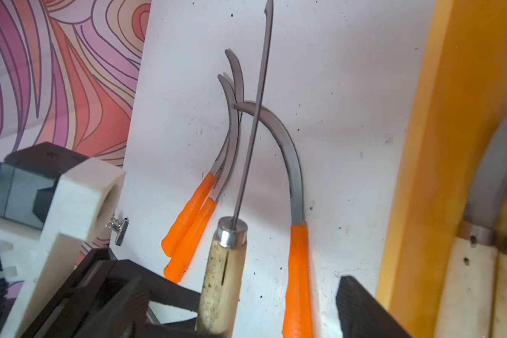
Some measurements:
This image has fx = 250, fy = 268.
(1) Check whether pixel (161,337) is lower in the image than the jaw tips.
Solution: yes
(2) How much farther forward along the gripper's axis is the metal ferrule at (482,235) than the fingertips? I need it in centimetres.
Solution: about 4.9 cm
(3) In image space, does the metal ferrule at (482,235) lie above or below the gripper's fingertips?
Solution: above
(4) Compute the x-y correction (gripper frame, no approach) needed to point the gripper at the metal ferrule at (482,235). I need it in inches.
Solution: 5.4 in to the right; 0.8 in down
